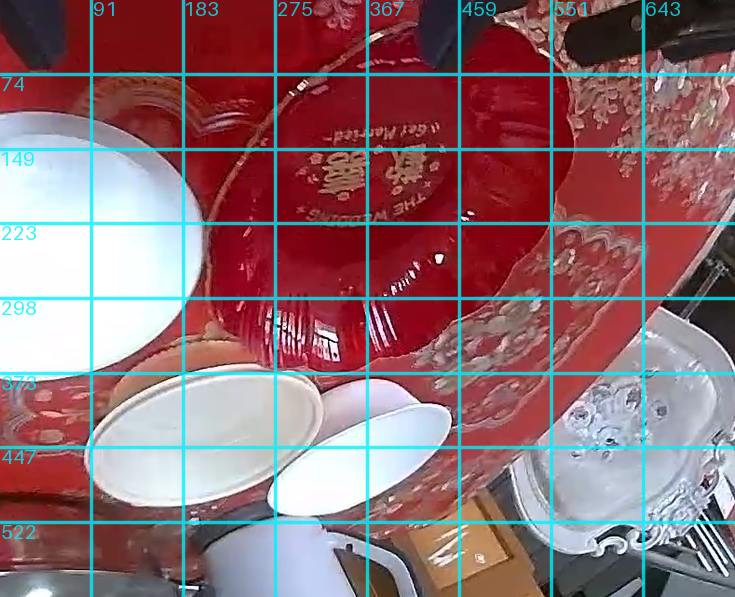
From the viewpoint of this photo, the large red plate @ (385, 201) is 32 centimeters away.
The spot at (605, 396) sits 105 centimeters from the camera.
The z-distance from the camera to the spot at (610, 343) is 71 centimeters.
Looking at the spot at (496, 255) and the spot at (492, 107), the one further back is the spot at (496, 255).
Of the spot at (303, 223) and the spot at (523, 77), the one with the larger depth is the spot at (303, 223).
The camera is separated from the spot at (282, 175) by 27 centimeters.
